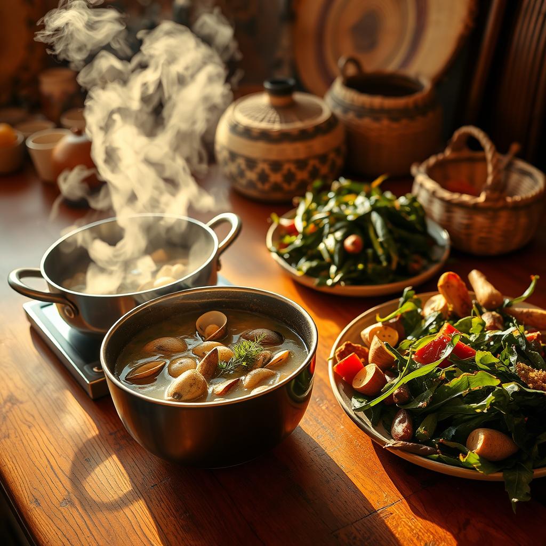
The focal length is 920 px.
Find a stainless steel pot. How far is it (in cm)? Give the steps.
Position in the image: (111, 233)
Opposite edges: (16, 291), (239, 230)
Size in the image = √((239 - 16)² + (291 - 230)²) = 231 px
Real size ≈ 26.1 cm
Depth = focal length · real size / size in the image = 920 · 26.1 / 231 = 103.9 cm
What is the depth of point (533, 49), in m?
1.459
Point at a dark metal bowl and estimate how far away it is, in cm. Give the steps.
Position in the image: (211, 418)
Opposite edges: (115, 404), (313, 368)
Size in the image = √((313 - 115)² + (404 - 368)²) = 201 px
Real size ≈ 18.7 cm
Depth = focal length · real size / size in the image = 920 · 18.7 / 201 = 85.6 cm
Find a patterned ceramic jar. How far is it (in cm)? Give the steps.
Position in the image: (278, 142)
Opposite edges: (216, 151), (343, 134)
Size in the image = √((343 - 216)² + (151 - 134)²) = 128 px
Real size ≈ 19.4 cm
Depth = focal length · real size / size in the image = 920 · 19.4 / 128 = 139.4 cm
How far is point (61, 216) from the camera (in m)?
1.405
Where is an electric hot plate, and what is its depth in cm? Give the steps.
Position in the image: (73, 344)
Opposite edges: (29, 321), (98, 353)
Size in the image = √((98 - 29)² + (353 - 321)²) = 76 px
Real size ≈ 8.5 cm
Depth = focal length · real size / size in the image = 920 · 8.5 / 76 = 102.9 cm
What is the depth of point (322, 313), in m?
1.143
